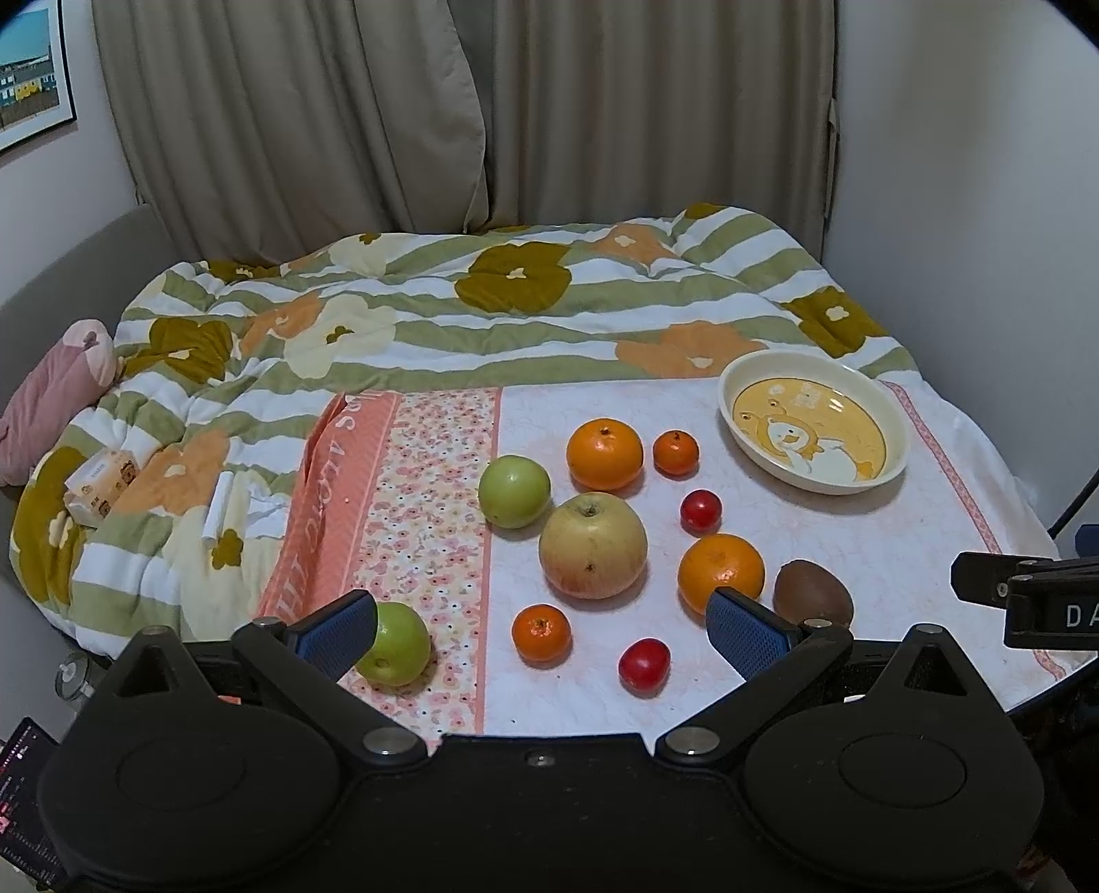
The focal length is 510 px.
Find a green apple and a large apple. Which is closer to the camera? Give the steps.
Green apple: at (514, 492), depth ≈ 37.3 cm
Large apple: at (593, 547), depth ≈ 31.6 cm
Compare the depths: 31.6 < 37.3
Closer: large apple
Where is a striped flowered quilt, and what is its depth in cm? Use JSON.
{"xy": [481, 317], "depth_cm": 99.6}
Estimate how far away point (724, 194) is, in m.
1.311
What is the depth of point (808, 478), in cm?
36.9
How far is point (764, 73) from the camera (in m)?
0.998
